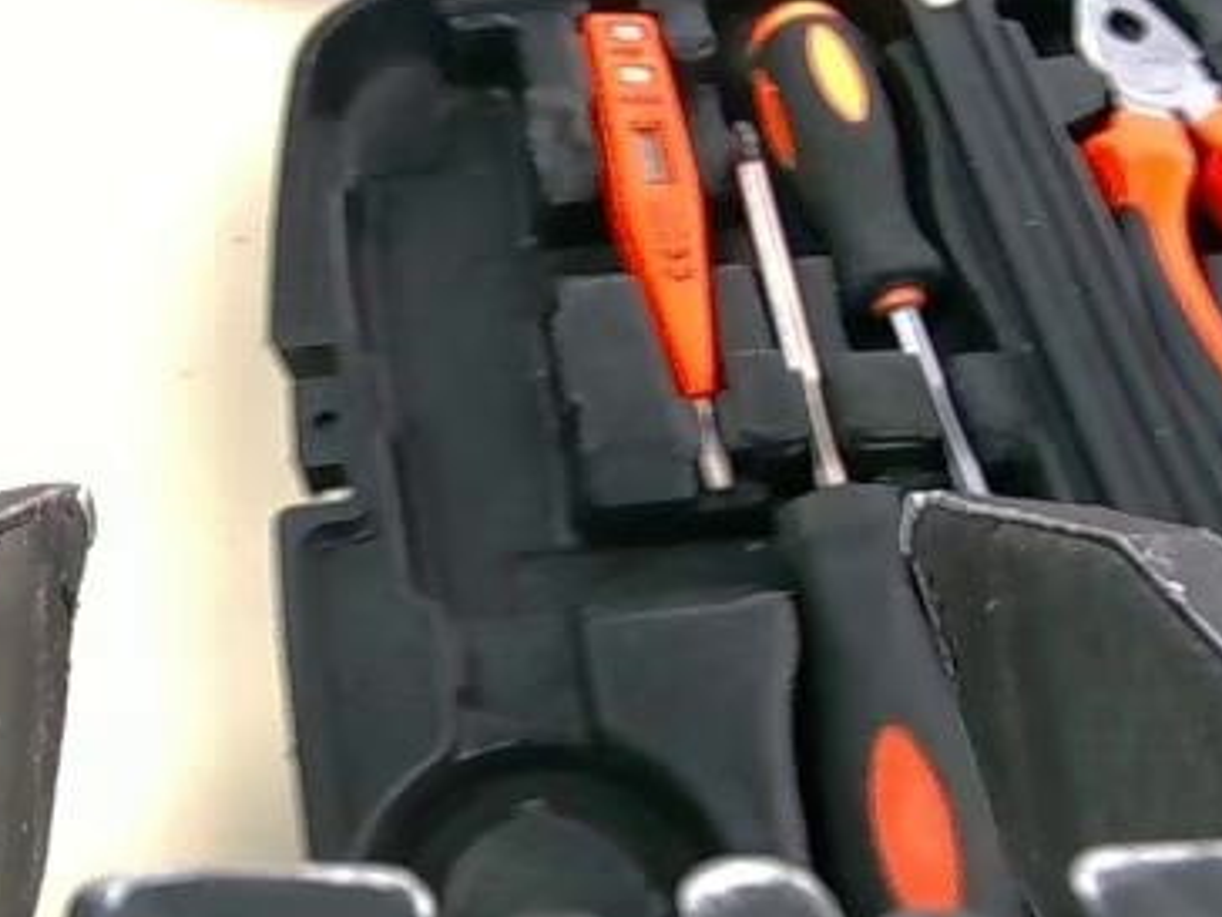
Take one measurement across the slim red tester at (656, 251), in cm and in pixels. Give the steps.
Physical size ≈ 1.7 cm
Edges: (621, 257), (707, 244)
Size in pixels = √((707 - 621)² + (257 - 244)²) = 87 px
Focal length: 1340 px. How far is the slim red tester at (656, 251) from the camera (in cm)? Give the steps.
Depth = focal length × physical size / size in pixels = 1340 × 1.7 / 87 = 26.2 cm
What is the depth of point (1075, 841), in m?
0.081
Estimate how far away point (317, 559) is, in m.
0.229
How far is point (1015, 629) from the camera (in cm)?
8.8
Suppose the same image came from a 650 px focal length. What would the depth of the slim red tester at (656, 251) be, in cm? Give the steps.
Depth = focal length × physical size / size in pixels = 650 × 1.7 / 87 = 12.7 cm
